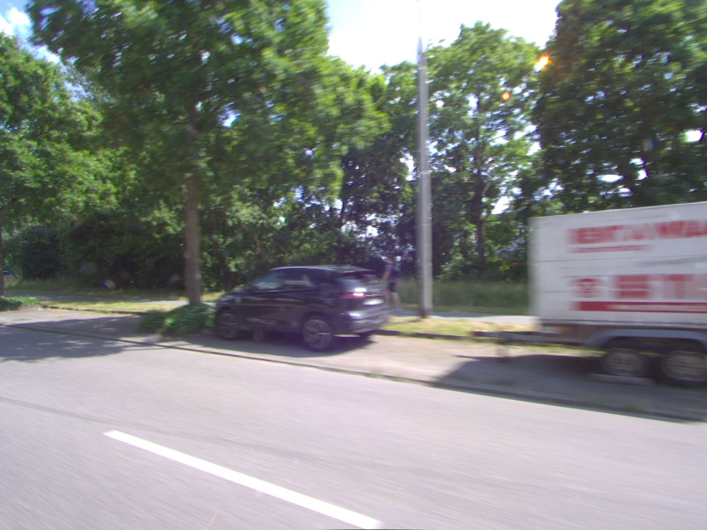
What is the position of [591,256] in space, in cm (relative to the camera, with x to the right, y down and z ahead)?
(339, -12, 603)

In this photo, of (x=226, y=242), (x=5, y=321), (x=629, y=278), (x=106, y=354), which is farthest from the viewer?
(x=226, y=242)

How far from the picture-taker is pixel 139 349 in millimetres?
9644

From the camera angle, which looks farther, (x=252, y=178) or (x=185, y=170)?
(x=252, y=178)

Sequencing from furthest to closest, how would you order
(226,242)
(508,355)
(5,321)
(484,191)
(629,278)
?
(484,191), (226,242), (5,321), (508,355), (629,278)

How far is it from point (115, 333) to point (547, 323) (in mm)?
10852

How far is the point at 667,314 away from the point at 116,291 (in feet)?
96.1

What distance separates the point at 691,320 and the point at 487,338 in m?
3.01

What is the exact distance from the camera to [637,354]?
18.3 ft

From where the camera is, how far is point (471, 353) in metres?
8.01

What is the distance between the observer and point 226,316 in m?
10.1

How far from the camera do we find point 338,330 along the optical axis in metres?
8.27

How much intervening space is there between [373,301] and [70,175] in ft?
56.6

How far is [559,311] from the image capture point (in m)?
6.32

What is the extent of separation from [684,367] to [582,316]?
132 centimetres

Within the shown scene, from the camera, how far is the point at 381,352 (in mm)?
8343

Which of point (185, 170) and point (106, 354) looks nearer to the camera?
point (106, 354)

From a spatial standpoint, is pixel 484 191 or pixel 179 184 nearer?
pixel 179 184

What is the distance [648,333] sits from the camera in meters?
5.60

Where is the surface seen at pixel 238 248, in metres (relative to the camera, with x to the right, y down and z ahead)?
(-6.34, -0.88, 24.28)

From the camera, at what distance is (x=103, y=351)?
9274 millimetres

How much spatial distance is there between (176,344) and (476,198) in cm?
1926

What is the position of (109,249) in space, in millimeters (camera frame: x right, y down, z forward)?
(-15272, -896, 27871)
